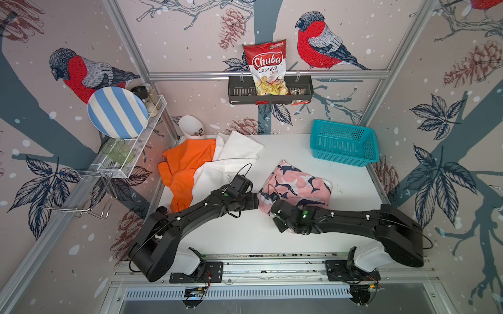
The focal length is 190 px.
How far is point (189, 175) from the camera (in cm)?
101.3
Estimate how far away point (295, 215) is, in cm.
65.2
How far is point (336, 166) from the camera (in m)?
1.08
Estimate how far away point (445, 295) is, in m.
0.71
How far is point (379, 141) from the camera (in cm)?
106.8
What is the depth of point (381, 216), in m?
0.47
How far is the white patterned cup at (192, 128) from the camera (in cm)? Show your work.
Edges: (184, 135), (199, 121)
Physical size ≈ 12.1 cm
Size in pixels = √((199 − 184)² + (135 − 121)²) = 21 px
Distance from the camera = focal length × physical size ÷ size in pixels = 190 × 12.1 ÷ 21 = 109.5 cm
